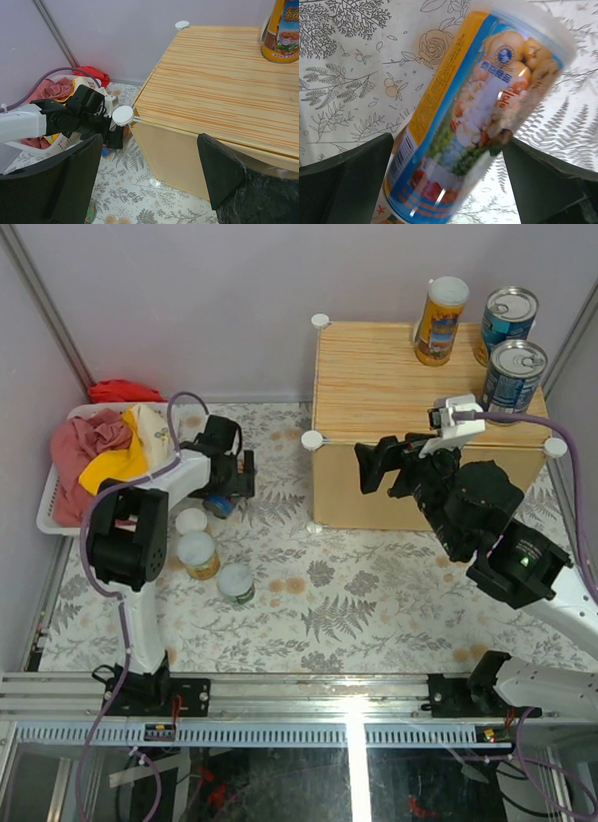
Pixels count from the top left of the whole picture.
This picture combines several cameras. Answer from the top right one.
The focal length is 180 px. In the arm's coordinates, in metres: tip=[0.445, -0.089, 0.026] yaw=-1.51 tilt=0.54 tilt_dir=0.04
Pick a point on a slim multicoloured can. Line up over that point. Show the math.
Slim multicoloured can: pixel (476, 117)
Where the gripper would land: (444, 137)
Error right in the image ≈ 0.016 m
Error up in the image ≈ 0.036 m
Image right, in the arm's axes = (cos(yaw), sin(yaw)) = (cos(-1.51), sin(-1.51)) = (0.061, -0.998)
Image up, in the arm's axes = (-sin(yaw), cos(yaw)) = (0.998, 0.061)
Move = error right * image right + error up * image up = 0.016 * (0.061, -0.998) + 0.036 * (0.998, 0.061) = (0.037, -0.014) m
New position = tip + move = (0.445, -0.089) + (0.037, -0.014) = (0.482, -0.103) m
Length of the move = sqrt(0.037^2 + (-0.014)^2) = 0.040 m
Lined up before moving (within 0.02 m)? 0.040 >= 0.02, so no
